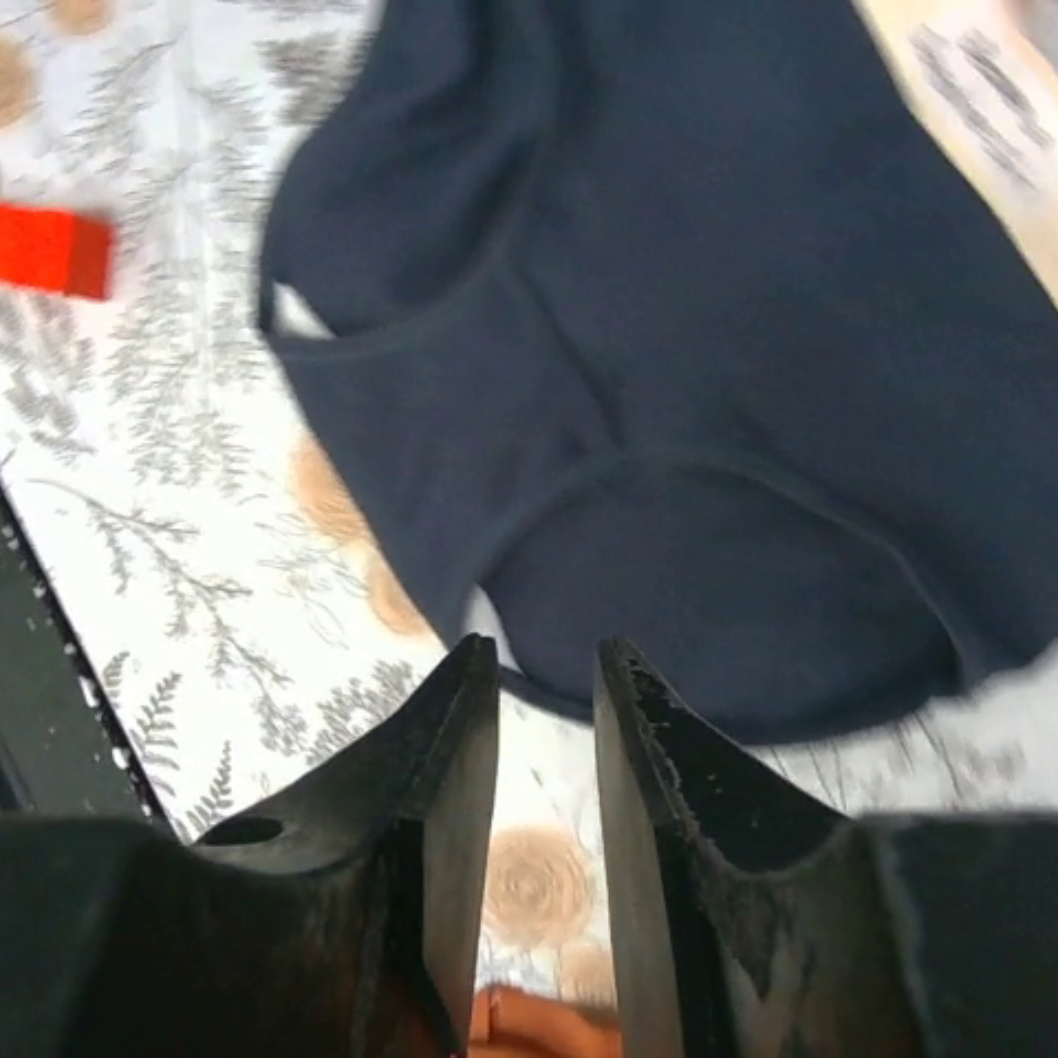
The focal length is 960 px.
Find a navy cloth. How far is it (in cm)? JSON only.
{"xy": [713, 406], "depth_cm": 28.6}
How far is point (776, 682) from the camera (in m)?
0.294
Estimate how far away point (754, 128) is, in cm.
27.5
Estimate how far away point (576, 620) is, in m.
0.300
